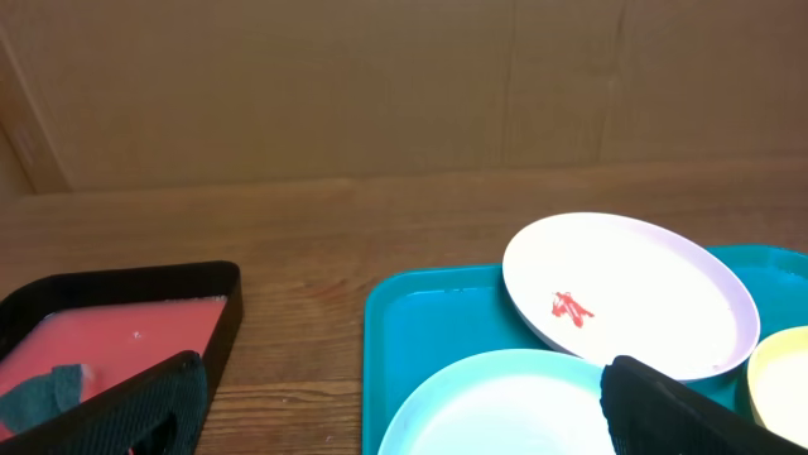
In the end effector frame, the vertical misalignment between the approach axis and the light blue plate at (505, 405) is 5.9 in down.
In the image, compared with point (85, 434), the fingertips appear higher.
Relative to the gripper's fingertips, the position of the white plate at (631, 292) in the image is higher.
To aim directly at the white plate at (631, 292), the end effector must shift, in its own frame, down.
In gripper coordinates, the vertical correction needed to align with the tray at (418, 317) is 5.8 in down.
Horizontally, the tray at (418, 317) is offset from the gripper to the right.
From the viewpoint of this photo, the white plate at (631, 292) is 13.7 in away.
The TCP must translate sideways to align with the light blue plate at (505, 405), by 2.6 in to the right.
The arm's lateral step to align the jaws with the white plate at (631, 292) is 7.6 in to the right.
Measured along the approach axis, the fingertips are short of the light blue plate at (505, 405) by 4.7 in.
